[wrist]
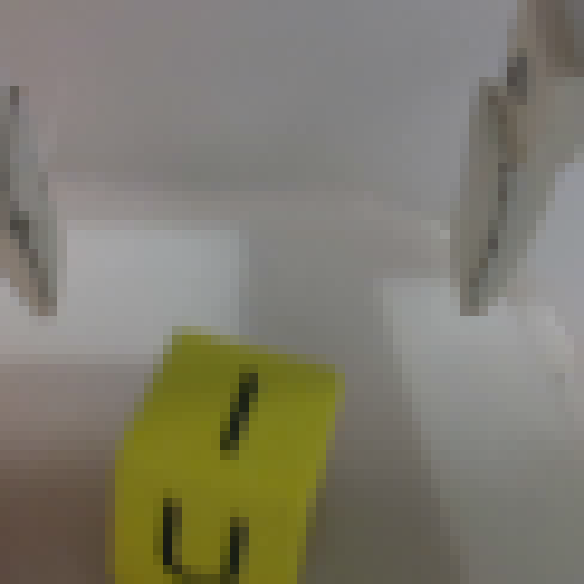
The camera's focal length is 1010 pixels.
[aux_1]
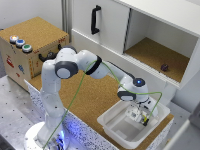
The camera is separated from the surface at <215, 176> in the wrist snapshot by 298 mm.
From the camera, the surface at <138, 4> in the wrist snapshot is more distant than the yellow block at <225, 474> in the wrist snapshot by 95 mm.
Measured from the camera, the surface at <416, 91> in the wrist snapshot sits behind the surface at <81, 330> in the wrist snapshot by 41 mm.
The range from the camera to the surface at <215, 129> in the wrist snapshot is 291 mm.
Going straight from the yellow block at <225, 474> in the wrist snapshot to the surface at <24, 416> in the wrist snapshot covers 70 mm.
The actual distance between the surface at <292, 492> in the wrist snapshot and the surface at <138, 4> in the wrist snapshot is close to 155 mm.
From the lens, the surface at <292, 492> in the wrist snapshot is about 174 mm away.
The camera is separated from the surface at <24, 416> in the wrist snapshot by 227 mm.
